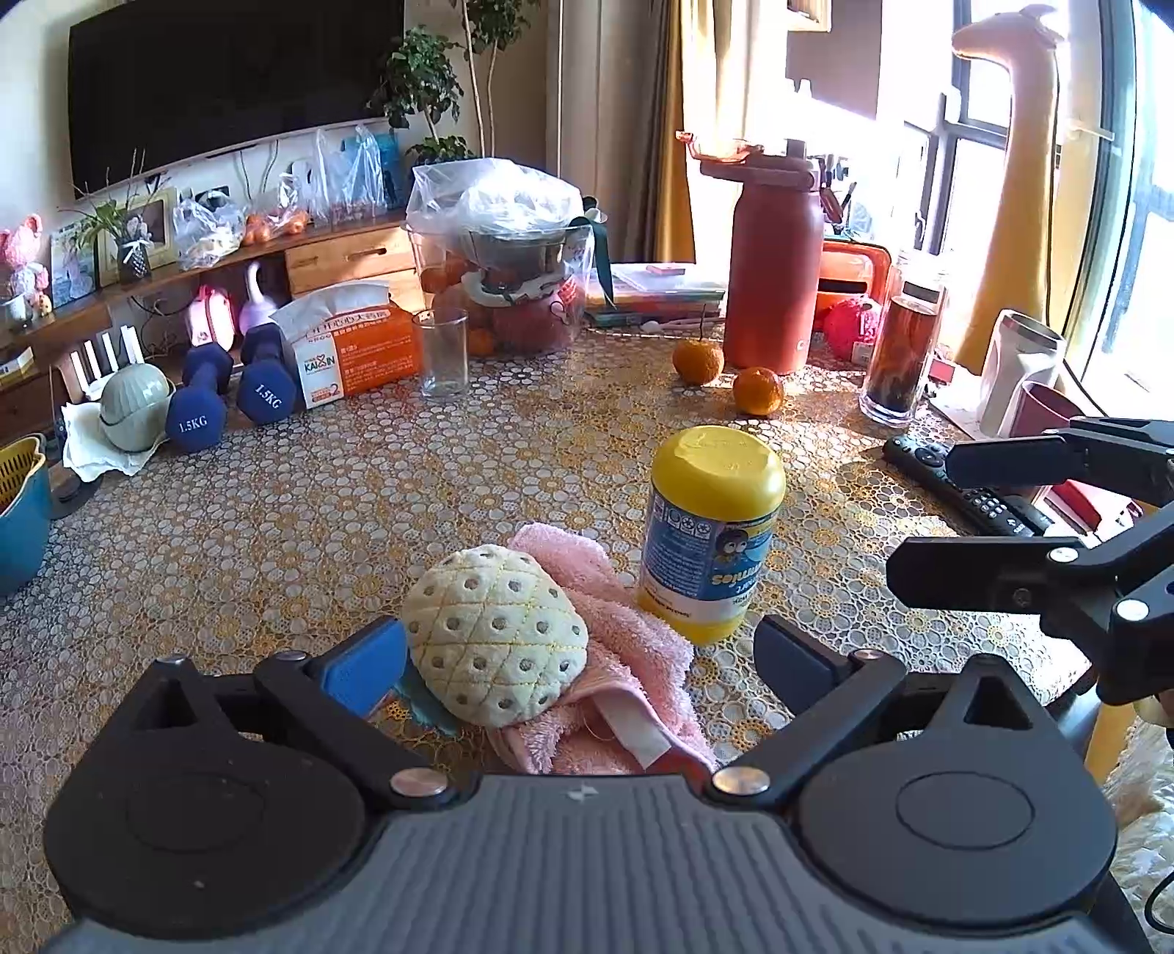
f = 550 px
(1) 1 inch wide hole, the plush pineapple toy at column 495, row 634 pass or not
Write 1 for yes and 0 for no.
Solution: 0
(2) How far back from the lens is the pink towel at column 625, row 717? [inches] A rough figure will do. Digits only.
Solution: 8
(3) Tell me the distance from the viewpoint to the plush pineapple toy at column 495, row 634. [inches] A rough figure will do. Digits only.
Solution: 8
